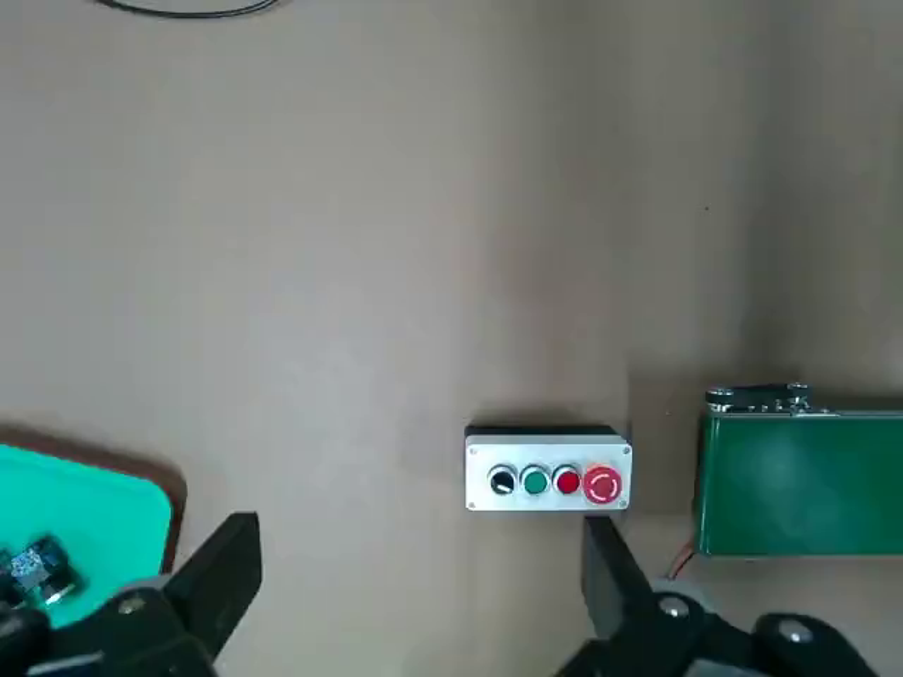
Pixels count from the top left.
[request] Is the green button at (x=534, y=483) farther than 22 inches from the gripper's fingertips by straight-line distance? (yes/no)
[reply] no
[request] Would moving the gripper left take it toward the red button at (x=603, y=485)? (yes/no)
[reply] no
